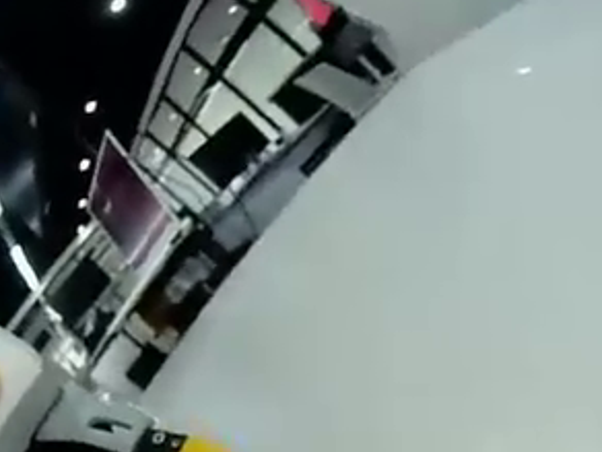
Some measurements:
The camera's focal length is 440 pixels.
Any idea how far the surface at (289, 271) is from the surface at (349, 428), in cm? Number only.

27.6

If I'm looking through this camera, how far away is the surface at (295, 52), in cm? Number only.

326.8

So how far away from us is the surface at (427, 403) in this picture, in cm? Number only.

15.4

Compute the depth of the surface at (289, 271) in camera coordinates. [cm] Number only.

44.9

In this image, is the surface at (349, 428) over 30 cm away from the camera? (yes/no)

no

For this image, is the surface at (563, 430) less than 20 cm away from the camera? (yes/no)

yes

